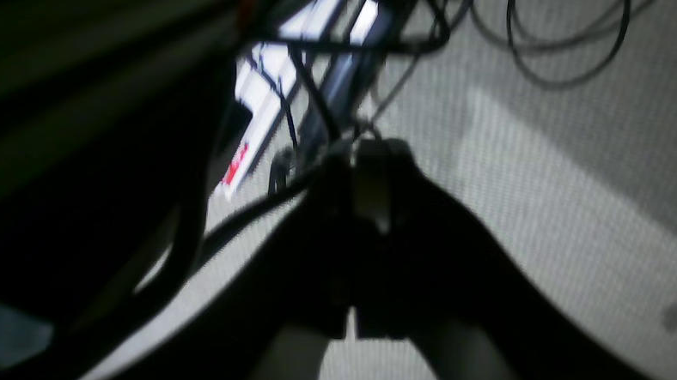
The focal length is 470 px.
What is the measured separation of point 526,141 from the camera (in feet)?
1.875

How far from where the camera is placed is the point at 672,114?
1.684ft

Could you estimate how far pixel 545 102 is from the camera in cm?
53.7

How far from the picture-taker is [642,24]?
0.468 meters

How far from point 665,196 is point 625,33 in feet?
0.760

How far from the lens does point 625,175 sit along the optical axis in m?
0.567

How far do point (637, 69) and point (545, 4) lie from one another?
5.05 inches

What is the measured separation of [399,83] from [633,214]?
36.0cm

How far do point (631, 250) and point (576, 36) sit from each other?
327mm

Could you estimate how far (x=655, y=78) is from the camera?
49.5 centimetres

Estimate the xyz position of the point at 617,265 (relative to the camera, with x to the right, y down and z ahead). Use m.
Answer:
(0.404, 0.110, 0.650)

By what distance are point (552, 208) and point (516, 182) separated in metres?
0.066

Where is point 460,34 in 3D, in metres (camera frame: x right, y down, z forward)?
(0.138, -0.173, 0.514)

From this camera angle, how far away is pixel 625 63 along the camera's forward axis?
0.493 meters

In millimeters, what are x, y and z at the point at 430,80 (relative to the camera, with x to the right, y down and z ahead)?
(111, -131, 551)

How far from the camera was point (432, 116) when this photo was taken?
22.74 inches

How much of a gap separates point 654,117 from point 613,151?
0.058 m

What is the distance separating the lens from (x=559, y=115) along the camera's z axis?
21.33 inches
